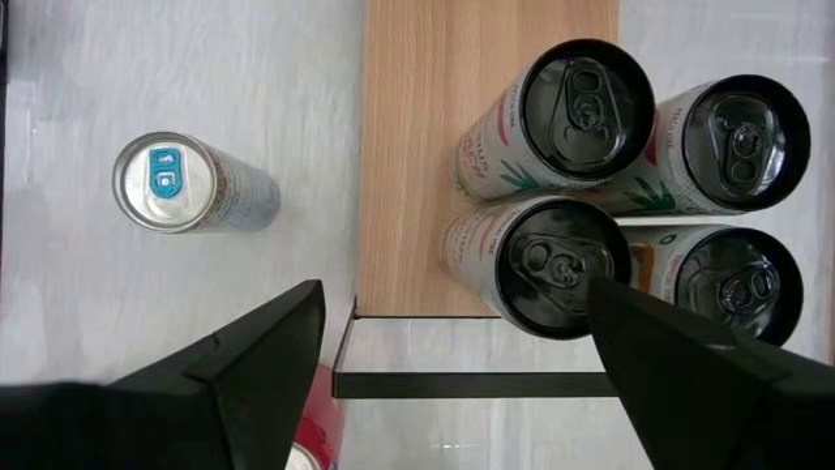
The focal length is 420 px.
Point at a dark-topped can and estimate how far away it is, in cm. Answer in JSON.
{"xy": [561, 135], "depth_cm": 16.1}
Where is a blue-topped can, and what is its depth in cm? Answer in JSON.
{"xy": [187, 189], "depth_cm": 21.2}
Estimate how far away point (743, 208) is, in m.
0.166
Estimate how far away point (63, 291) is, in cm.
33.3
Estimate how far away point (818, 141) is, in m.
0.389
